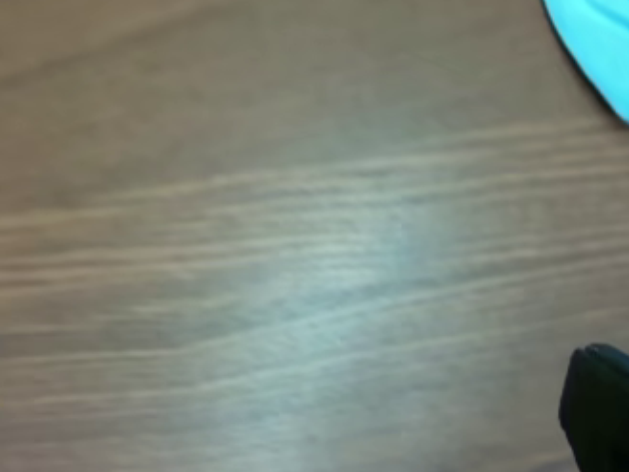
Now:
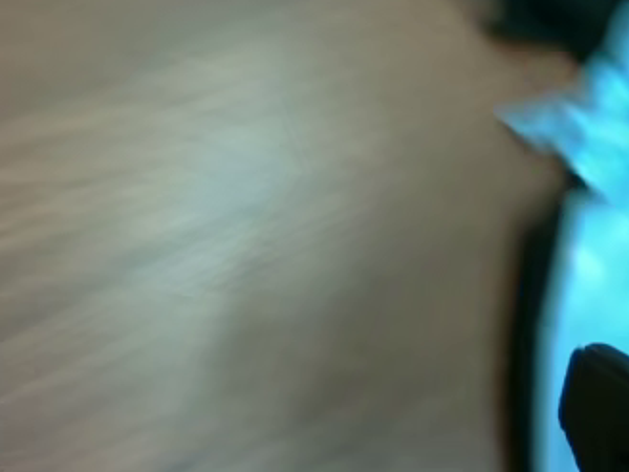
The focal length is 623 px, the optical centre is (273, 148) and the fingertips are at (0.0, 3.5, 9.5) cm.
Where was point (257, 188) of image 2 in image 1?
[389, 279]
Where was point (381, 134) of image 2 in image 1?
[531, 252]
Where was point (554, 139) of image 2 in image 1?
out of view
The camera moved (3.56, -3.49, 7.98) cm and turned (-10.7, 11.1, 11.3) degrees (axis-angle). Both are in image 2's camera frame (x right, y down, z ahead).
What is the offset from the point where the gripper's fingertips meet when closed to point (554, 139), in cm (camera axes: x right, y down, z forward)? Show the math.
Match in image 1: out of view, so can't triangulate
Depth ≈ 27.7 cm
Right of the camera = (x − centre x) × depth ÷ focal length = (554 − 273) × 27.7 ÷ 623 = 12.5 cm
Down from the camera = (y − centre y) × depth ÷ focal length = (139 − 148) × 27.7 ÷ 623 = -0.4 cm
From the fingertips = (right, down, depth) − fingertips = (12.5, -0.4, 27.7) − (0.0, 3.5, 9.5) = (12.5, -3.9, 18.2) cm
Between the fingers? no
